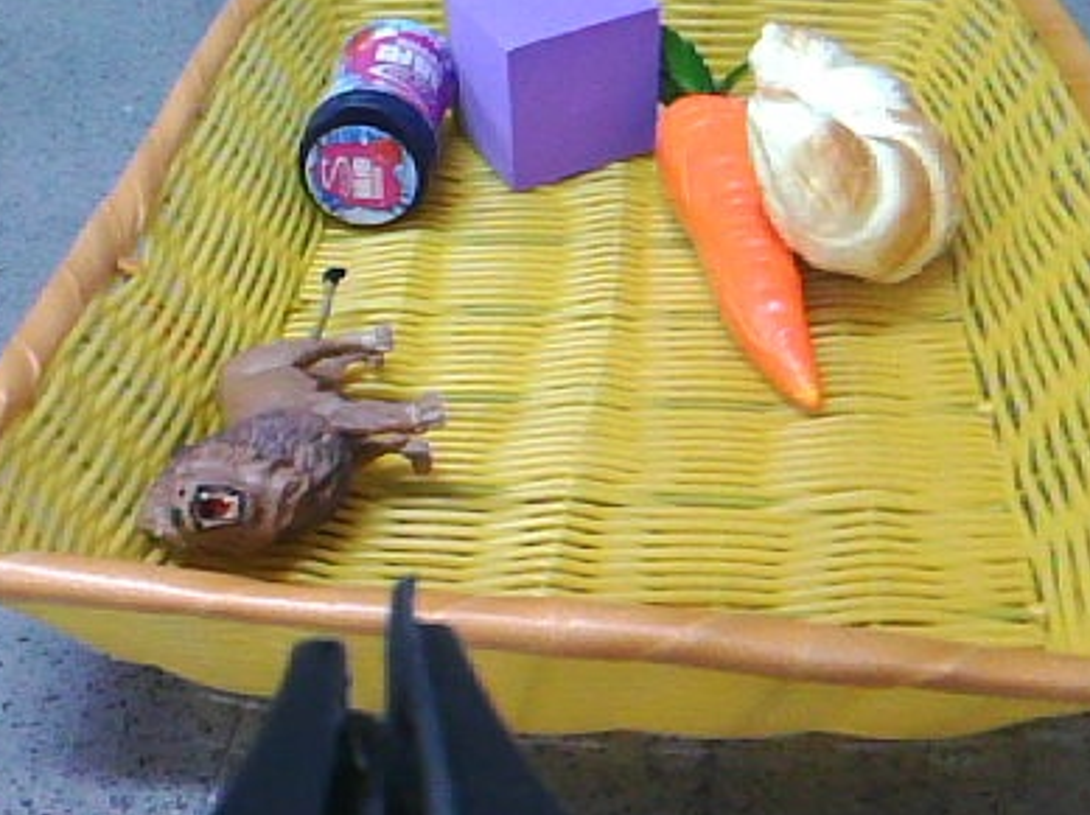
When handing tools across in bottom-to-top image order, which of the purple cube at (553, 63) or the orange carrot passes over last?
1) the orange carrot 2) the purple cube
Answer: 2) the purple cube
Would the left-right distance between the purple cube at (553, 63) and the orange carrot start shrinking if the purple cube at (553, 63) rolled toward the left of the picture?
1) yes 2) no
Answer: 2) no
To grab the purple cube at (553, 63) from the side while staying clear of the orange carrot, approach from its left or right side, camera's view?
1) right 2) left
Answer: 2) left
